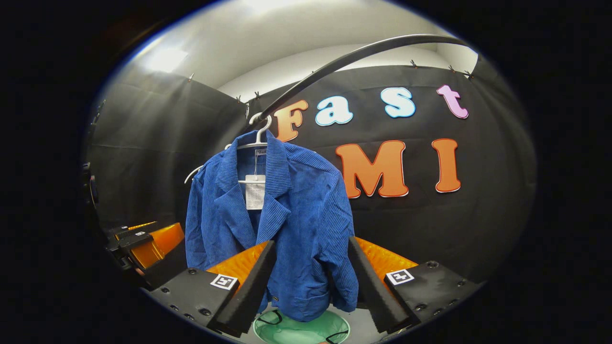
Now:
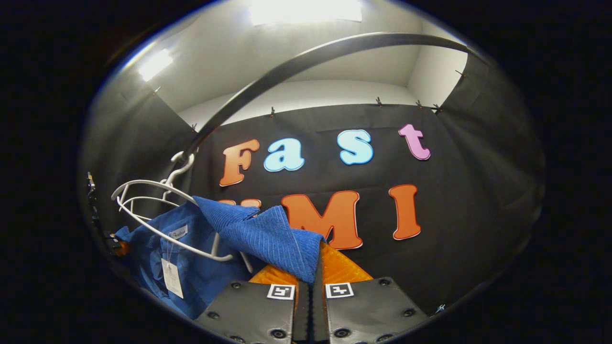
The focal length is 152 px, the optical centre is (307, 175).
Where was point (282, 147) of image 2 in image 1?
[330, 104]
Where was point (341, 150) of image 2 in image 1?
[385, 105]
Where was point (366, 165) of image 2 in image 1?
[410, 118]
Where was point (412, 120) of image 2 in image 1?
[448, 82]
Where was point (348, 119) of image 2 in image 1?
[388, 78]
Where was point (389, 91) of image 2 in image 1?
[421, 55]
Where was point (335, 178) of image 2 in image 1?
[383, 130]
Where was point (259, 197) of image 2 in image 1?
[315, 149]
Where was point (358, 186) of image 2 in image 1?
[404, 136]
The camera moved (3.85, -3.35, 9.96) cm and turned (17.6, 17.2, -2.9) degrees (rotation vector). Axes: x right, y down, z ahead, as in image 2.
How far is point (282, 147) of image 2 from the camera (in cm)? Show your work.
Same point in image 1: (330, 104)
Lens distortion: too large to triangulate
Depth ≈ 88.0 cm
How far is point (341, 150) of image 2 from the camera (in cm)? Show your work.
Same point in image 1: (385, 105)
Lens distortion: too large to triangulate
Depth ≈ 78.8 cm
